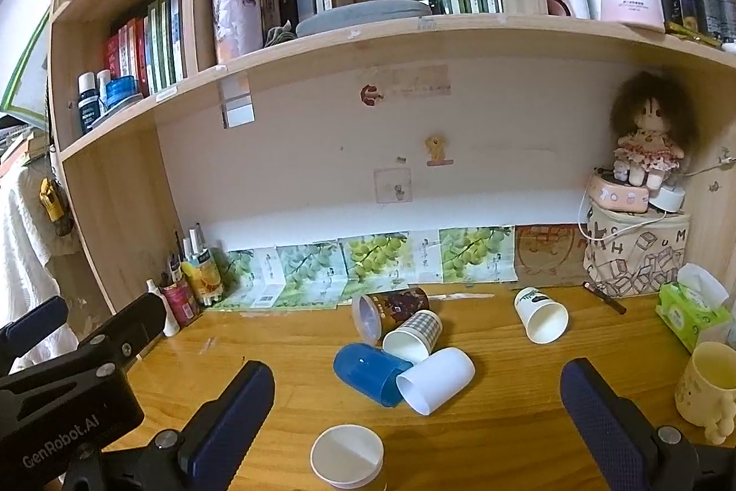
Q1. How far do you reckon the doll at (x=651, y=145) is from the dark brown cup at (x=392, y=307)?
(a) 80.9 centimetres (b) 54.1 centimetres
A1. (b)

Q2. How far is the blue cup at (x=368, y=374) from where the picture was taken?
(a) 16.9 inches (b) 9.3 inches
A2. (a)

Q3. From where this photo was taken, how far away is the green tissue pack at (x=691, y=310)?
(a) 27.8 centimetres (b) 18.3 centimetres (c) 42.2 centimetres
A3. (c)

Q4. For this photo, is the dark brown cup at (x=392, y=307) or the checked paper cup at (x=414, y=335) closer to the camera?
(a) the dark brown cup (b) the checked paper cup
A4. (b)

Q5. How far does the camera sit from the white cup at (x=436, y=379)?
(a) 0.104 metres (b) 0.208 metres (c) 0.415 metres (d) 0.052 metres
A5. (c)

